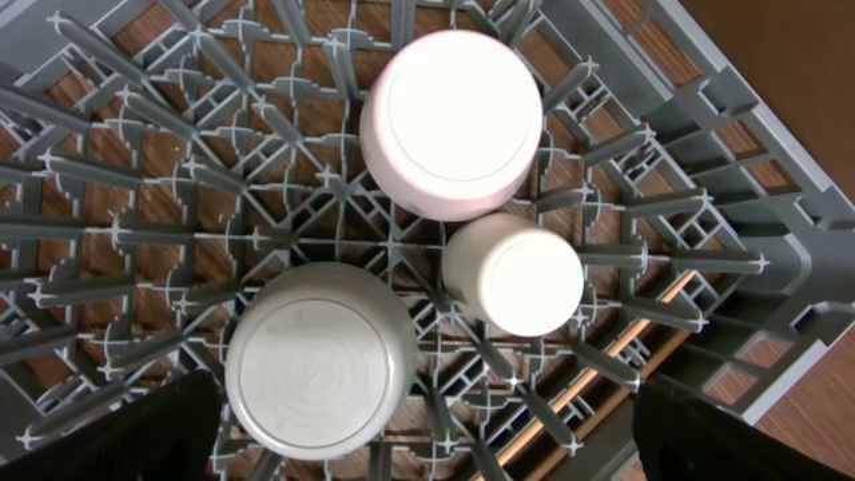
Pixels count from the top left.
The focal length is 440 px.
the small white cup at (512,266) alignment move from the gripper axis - 4.3 centimetres right / 3.8 centimetres down.
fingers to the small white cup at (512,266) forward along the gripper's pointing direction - 12.4 centimetres.
